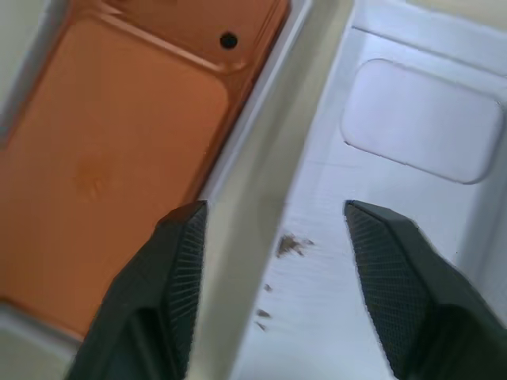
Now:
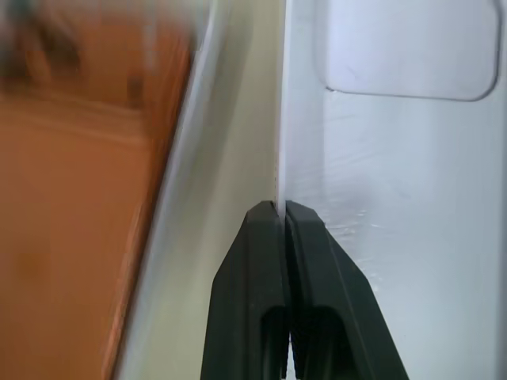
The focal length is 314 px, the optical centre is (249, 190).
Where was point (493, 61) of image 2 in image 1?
out of view
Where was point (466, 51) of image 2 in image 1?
out of view
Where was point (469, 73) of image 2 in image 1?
out of view
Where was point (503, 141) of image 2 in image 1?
out of view
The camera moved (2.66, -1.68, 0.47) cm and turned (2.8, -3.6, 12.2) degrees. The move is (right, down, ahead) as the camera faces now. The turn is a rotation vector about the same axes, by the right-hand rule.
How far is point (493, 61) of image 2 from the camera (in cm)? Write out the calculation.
Same point in image 1: out of view, so can't triangulate
Depth by eye ≈ 12.5 cm
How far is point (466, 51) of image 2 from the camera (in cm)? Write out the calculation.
Same point in image 1: out of view, so can't triangulate
Depth by eye ≈ 12.3 cm
